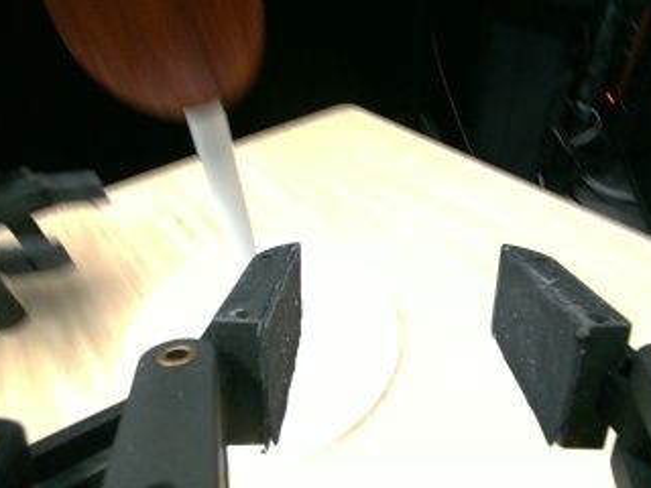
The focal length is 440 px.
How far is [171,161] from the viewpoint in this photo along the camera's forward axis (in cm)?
109.6

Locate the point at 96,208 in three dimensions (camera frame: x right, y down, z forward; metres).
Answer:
(-0.271, -0.042, 0.544)

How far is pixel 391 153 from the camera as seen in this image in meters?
0.588

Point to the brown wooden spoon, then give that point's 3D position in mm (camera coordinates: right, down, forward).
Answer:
(157, 47), at (-66, -78, 180)

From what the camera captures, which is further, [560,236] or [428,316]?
[560,236]

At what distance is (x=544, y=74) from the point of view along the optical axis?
1106 millimetres

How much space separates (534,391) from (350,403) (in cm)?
23.5

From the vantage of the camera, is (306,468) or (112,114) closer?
(306,468)

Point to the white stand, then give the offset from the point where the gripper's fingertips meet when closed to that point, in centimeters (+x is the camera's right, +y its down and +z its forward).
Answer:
[226,173], offset (-7.2, -4.6, 14.2)

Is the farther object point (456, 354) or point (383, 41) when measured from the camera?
point (383, 41)

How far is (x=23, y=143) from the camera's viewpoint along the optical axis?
3.004ft

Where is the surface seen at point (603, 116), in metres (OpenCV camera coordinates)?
(0.902, -0.413, 1.367)

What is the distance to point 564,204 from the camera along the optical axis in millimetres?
470

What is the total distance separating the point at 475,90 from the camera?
1.247 m

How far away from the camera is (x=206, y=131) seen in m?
0.232

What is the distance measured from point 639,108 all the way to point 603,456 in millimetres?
1480

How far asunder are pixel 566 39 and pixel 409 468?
113.0cm

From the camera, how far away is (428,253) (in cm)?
42.8

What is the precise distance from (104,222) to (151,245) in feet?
0.269
